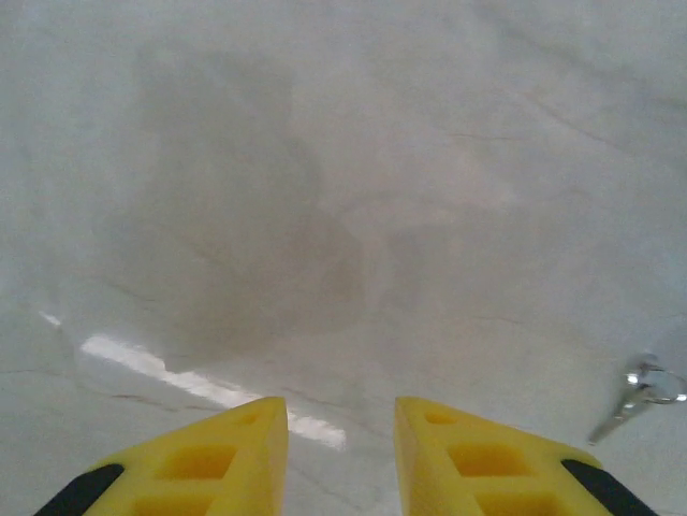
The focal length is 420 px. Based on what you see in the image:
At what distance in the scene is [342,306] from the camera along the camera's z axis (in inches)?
4.30

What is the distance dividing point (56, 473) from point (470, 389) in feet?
0.377

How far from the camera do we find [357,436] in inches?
4.89

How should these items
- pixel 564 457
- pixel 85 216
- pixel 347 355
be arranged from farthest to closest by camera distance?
pixel 347 355
pixel 85 216
pixel 564 457

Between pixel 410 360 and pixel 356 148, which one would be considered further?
pixel 410 360

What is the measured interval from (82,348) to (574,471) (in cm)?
10.0

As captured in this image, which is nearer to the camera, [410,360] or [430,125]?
[430,125]

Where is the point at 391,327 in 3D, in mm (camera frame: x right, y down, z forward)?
(15, 18, 115)

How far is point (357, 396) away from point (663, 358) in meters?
0.114

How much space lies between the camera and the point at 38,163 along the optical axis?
82 millimetres

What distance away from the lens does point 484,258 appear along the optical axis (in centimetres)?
11.6

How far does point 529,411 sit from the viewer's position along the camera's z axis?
0.139 meters

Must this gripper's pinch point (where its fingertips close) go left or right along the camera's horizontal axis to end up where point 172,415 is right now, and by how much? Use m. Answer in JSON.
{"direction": "left", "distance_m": 0.043}

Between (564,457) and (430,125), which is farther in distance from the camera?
(430,125)

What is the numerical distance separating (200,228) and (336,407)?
63 mm

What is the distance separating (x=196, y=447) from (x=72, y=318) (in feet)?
0.151

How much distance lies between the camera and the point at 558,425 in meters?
0.145

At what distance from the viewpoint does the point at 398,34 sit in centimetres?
9.2

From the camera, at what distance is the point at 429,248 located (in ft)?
0.362

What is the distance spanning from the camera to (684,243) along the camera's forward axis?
133 millimetres

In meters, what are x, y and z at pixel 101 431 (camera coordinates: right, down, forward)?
(-0.058, 0.043, 0.103)

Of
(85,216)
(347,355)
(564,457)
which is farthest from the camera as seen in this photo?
(347,355)

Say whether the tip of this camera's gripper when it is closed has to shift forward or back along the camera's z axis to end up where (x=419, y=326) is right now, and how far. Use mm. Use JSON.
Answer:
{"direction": "forward", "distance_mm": 24}

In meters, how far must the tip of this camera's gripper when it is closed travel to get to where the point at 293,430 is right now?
0.031

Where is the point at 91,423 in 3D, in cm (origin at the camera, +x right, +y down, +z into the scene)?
(-6.0, 4.0, 10.2)

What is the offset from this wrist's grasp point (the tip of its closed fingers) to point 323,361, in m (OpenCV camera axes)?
(-0.004, -0.008, 0.020)

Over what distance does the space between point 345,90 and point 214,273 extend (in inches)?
2.00
